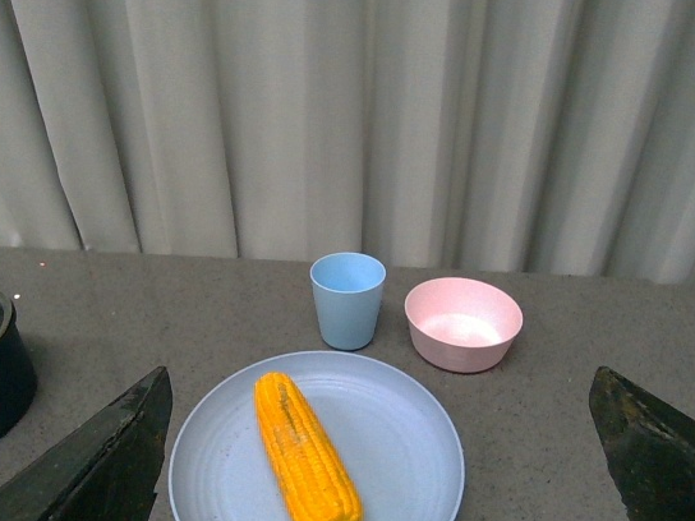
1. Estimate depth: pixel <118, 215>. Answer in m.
Close to 0.680m.
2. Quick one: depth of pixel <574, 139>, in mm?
Looks like 627mm.
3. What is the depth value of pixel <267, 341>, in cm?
It's roughly 55.0cm from the lens.
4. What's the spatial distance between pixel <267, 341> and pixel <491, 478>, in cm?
The distance is about 26.2cm.
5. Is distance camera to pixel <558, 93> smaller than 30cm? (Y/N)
N
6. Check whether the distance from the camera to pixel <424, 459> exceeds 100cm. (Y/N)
N
